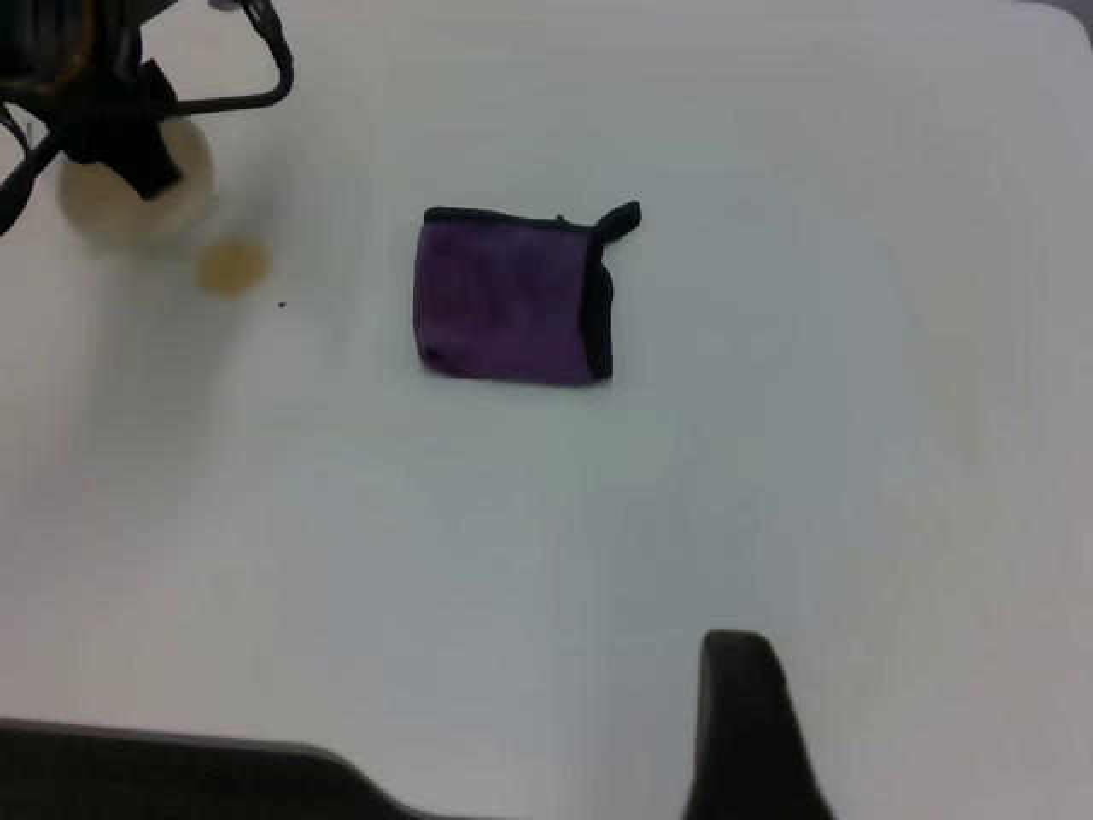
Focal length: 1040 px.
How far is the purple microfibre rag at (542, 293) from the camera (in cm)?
57.5
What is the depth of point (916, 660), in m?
0.493
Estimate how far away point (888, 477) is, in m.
0.544
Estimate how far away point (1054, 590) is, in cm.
51.4
